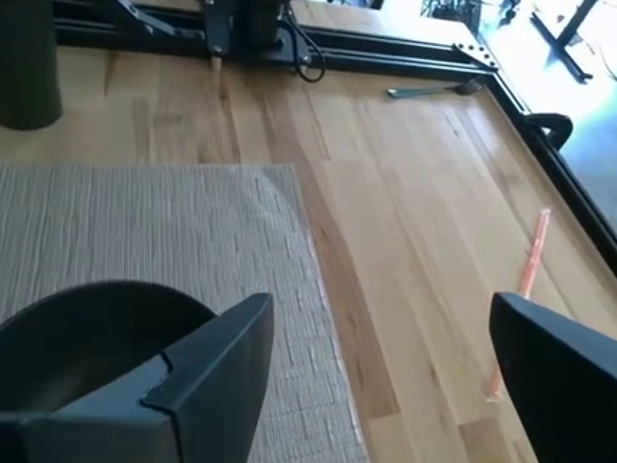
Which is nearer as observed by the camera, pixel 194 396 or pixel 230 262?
pixel 194 396

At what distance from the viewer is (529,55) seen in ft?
9.777

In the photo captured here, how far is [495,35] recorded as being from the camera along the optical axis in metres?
3.042

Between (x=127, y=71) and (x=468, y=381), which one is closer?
(x=468, y=381)

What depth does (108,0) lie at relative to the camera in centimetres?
52.3

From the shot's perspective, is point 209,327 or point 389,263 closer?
point 209,327

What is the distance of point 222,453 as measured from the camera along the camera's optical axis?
7.5 cm

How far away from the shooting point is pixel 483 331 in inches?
16.86

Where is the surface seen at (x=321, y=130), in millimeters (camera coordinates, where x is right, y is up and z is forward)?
(17, 121, 558)

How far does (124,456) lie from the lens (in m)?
0.048

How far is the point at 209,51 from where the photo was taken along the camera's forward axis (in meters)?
0.575

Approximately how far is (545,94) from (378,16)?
7.866ft

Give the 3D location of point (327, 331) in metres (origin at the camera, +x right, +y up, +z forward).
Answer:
(0.017, -0.085, 0.394)

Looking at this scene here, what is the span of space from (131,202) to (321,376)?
0.230 m

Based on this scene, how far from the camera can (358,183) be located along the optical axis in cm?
51.5

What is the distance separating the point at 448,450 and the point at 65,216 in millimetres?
367

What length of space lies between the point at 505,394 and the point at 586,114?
2.843 m

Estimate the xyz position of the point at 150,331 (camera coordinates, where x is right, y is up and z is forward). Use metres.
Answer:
(-0.101, -0.064, 0.307)

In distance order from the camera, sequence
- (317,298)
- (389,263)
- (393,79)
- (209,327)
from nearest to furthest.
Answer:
(209,327)
(317,298)
(389,263)
(393,79)

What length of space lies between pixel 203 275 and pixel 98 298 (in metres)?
0.114

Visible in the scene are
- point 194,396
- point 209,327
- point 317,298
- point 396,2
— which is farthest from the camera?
point 396,2

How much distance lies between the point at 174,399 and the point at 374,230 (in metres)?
0.426

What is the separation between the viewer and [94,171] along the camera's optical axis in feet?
1.459
